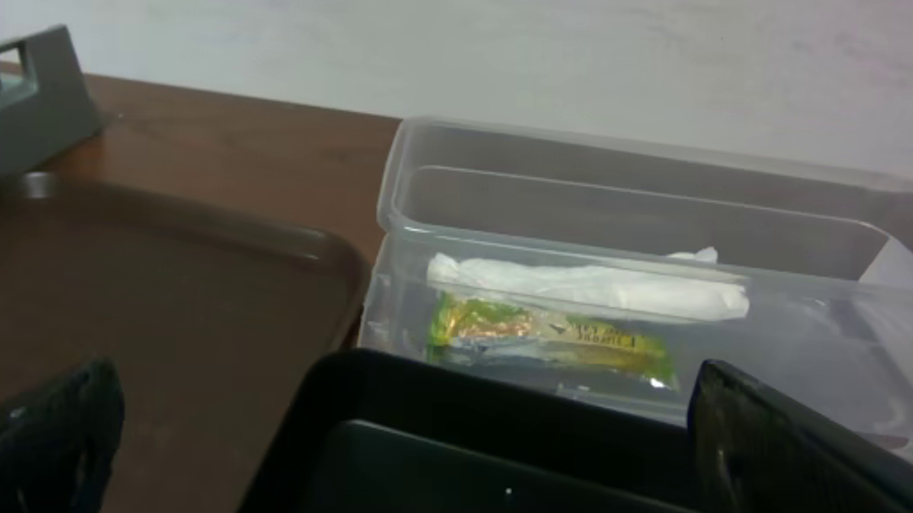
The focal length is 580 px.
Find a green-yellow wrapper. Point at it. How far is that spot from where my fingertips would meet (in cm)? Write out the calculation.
Where the fingertips would meet: pixel (396, 409), depth ≈ 9.5 cm
Green-yellow wrapper: pixel (487, 332), depth ≈ 32.1 cm
Ahead = object depth - fingertip depth = 32.1 - 9.5 = 22.6 cm
Right of the fingertips ≈ 5.0 cm
Down from the fingertips ≈ 4.0 cm
Straight-line distance = √(ahead² + right² + down²) = √(22.6² + 5.0² + 4.0²) = 23.5 cm
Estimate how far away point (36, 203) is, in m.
0.417
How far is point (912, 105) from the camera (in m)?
0.535
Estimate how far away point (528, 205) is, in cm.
37.9
